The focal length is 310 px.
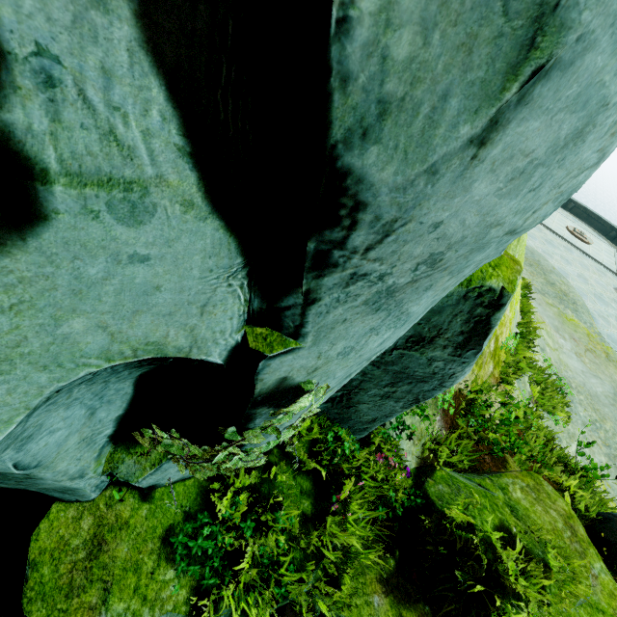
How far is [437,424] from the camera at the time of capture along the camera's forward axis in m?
5.14

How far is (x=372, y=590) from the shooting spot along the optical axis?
3.46 meters

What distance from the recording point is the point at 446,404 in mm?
5090

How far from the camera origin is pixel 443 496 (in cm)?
427

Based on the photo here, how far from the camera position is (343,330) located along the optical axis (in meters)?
1.85

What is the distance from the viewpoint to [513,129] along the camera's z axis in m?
1.10

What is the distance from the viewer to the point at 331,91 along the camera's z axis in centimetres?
91

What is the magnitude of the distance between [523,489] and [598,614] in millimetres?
1345

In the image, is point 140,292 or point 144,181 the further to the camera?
point 140,292

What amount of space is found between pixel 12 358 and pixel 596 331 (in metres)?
16.0

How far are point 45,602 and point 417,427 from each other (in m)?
4.63

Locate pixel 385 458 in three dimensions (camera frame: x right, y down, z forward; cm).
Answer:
(113, 221, 455)

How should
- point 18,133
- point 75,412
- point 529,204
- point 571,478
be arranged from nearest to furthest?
point 18,133 < point 529,204 < point 75,412 < point 571,478

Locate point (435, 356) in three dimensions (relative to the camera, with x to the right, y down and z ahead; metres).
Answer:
(1.30, 0.49, 3.16)

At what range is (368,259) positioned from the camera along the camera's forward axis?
1.40 m

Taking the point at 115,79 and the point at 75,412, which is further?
the point at 75,412

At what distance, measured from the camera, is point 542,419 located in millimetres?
6633

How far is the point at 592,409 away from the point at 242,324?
10577mm

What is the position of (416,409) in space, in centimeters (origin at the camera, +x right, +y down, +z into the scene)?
(160, 149, 456)

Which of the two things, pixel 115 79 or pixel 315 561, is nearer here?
pixel 115 79

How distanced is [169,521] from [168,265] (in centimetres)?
287

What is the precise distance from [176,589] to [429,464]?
3.77 m

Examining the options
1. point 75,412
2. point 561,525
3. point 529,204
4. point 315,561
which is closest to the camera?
point 529,204
